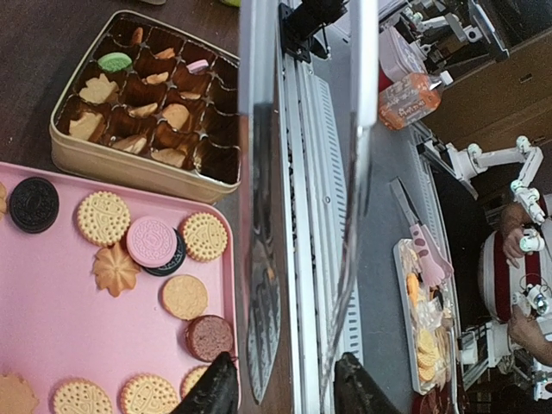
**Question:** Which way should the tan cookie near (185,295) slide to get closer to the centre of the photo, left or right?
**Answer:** right

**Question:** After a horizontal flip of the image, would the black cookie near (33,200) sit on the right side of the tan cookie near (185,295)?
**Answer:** yes

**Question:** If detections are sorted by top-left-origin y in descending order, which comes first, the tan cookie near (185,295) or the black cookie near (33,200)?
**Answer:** the tan cookie

